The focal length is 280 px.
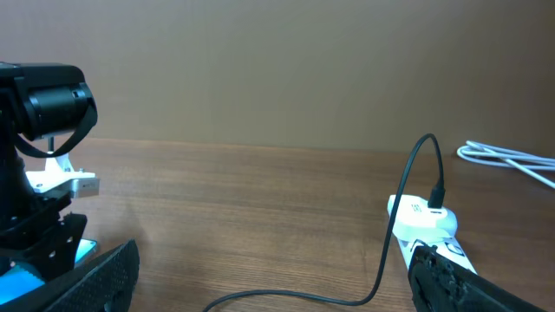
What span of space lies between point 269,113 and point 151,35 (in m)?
0.291

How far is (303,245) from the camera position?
0.361 meters

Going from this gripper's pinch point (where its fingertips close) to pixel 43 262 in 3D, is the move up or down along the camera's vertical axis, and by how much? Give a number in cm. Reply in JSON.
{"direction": "down", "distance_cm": 6.0}

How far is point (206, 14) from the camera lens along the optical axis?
21.54 inches

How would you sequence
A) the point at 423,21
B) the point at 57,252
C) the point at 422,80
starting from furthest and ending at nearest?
the point at 422,80 > the point at 423,21 > the point at 57,252

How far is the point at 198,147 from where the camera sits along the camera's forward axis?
25.12 inches

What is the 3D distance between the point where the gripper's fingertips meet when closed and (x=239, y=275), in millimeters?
247

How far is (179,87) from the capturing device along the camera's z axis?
61.7 cm

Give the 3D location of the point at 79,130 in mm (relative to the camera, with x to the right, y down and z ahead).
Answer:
(-186, -24, 266)

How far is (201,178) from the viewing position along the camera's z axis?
513mm

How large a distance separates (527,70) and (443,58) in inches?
6.21

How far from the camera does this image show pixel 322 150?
0.625 meters

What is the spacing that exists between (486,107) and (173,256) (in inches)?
24.97

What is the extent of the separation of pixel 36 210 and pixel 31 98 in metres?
0.099

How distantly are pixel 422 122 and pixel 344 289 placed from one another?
433mm

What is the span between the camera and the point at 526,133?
22.69 inches

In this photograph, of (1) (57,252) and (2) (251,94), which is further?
(2) (251,94)

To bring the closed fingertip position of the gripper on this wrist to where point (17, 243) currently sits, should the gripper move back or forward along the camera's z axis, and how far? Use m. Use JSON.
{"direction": "forward", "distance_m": 0.136}

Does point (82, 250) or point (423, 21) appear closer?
point (82, 250)

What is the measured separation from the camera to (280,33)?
547 mm

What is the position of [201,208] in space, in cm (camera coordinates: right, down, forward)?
(-11.2, 8.2, 43.2)

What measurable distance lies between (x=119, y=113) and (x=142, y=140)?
0.082m

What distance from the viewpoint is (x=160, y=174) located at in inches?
20.70

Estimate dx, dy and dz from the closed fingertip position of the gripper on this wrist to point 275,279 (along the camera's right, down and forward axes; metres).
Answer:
(0.001, 0.104, 0.218)

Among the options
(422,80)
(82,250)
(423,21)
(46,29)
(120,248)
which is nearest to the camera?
(120,248)

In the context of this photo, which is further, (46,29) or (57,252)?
(46,29)

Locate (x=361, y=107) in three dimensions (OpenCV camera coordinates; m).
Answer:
(0.182, -0.100, 0.592)
